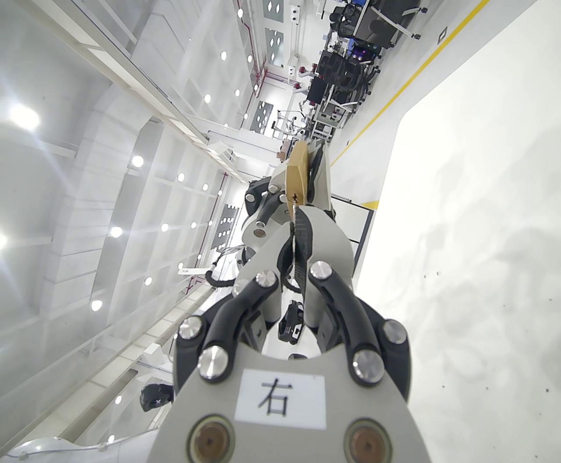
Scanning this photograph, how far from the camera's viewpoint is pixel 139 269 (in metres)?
4.21

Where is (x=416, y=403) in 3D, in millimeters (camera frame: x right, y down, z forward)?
(157, 224, 234)

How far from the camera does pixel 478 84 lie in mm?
278

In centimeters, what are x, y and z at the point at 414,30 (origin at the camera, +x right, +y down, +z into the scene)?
(161.1, -234.7, 249.3)

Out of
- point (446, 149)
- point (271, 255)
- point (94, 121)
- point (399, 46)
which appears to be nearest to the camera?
point (271, 255)

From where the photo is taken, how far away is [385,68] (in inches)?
131.78

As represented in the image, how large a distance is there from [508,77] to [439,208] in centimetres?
17.5

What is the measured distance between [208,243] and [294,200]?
6609 millimetres

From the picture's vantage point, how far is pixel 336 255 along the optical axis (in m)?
0.10

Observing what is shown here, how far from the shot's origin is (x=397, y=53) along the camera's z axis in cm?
296.2

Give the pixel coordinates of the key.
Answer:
(294, 220)

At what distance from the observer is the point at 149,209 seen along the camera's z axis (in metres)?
4.08

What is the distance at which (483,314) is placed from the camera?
194 mm

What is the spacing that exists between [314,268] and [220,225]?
6.61 meters

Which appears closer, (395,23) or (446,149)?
(446,149)

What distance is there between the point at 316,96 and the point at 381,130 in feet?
8.12

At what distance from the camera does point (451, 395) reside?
196mm

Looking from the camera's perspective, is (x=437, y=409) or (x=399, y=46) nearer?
(x=437, y=409)
